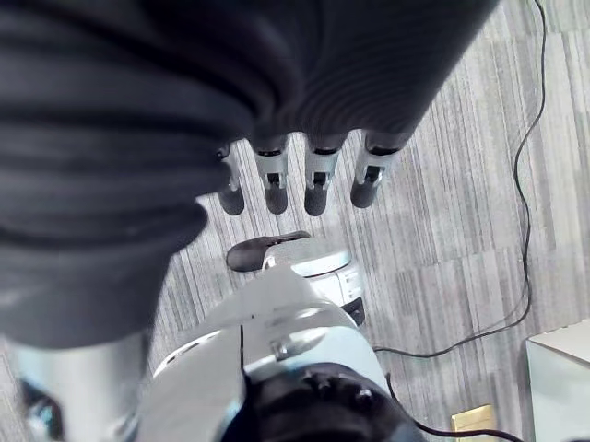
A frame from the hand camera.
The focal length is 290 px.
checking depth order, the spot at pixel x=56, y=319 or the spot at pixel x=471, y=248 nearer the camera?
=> the spot at pixel x=56, y=319
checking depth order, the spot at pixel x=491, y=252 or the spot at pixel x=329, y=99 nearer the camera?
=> the spot at pixel x=329, y=99
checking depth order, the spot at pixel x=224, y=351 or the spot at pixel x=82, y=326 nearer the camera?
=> the spot at pixel x=82, y=326
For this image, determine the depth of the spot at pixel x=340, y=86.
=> 2.9 inches
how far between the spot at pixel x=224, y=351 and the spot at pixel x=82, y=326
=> 3.2 inches
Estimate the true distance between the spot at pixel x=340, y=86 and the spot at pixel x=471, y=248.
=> 28.6 inches
